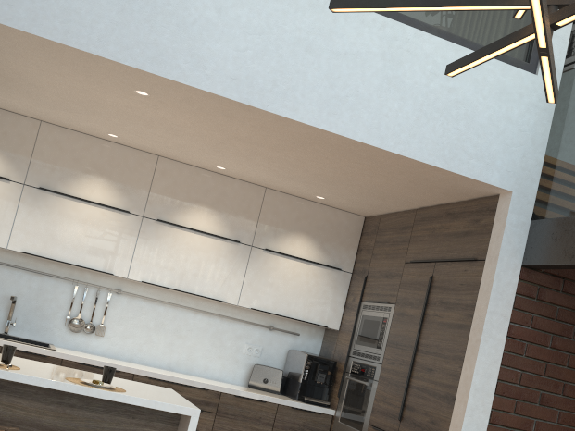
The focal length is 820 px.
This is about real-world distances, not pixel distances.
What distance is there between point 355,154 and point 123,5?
1.51 metres

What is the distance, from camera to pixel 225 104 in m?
4.33

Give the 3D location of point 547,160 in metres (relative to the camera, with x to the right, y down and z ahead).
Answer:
(1.52, -0.32, 4.80)

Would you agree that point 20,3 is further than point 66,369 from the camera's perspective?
No

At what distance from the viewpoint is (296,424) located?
607 centimetres

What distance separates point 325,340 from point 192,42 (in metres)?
3.30

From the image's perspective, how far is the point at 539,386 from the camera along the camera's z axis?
15.3ft

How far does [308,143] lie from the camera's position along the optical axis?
186 inches

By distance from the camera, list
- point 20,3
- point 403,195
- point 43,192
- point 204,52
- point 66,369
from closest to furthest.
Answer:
point 20,3, point 204,52, point 66,369, point 403,195, point 43,192

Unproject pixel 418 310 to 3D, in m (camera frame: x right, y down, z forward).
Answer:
(0.86, 0.62, 5.36)

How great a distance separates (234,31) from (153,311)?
284 centimetres

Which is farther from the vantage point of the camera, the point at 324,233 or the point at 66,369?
the point at 324,233

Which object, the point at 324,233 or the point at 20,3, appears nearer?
the point at 20,3

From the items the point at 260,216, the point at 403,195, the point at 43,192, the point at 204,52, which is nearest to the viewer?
the point at 204,52

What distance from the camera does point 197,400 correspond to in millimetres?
5851

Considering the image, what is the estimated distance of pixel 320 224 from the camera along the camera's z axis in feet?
21.4

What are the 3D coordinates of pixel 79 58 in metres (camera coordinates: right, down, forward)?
(-1.03, -0.77, 4.14)

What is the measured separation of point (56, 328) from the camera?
6146mm

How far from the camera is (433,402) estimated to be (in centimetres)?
484

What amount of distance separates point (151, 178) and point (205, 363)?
5.03ft

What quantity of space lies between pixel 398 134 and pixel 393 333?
5.54 ft

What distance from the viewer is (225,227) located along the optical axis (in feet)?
20.6

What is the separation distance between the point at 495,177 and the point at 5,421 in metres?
2.91
